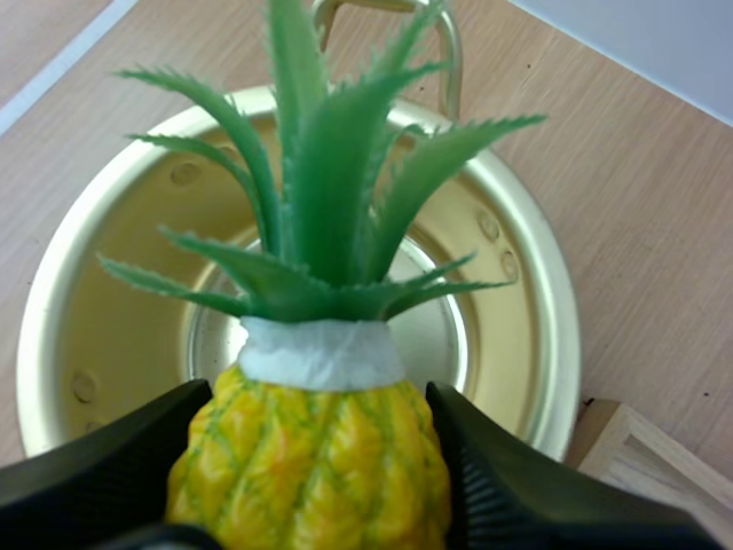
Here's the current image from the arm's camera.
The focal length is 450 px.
<question>Estimate the distance that separates the open gold pot at pixel (x=522, y=331) and the point at (x=609, y=274). (in centimeters)</question>
<answer>9.3 cm</answer>
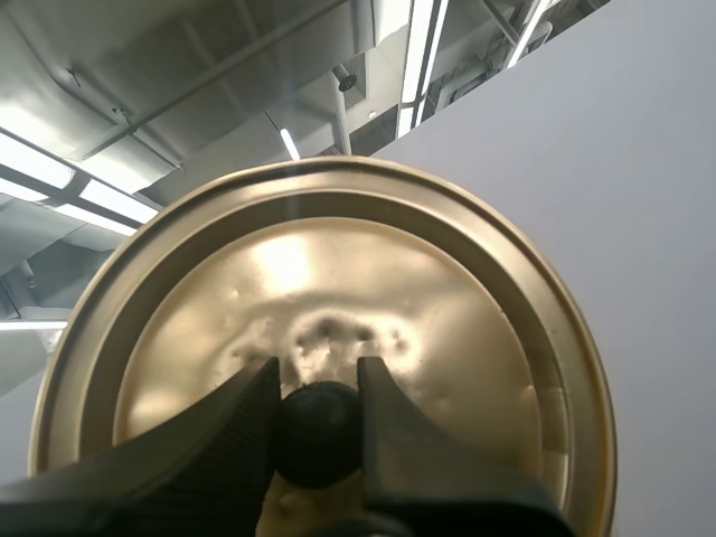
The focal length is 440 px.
<question>Estimate the distance that separates the point at (x=644, y=72) and the point at (x=655, y=412). (in centimeters)</question>
<answer>28.6 cm</answer>
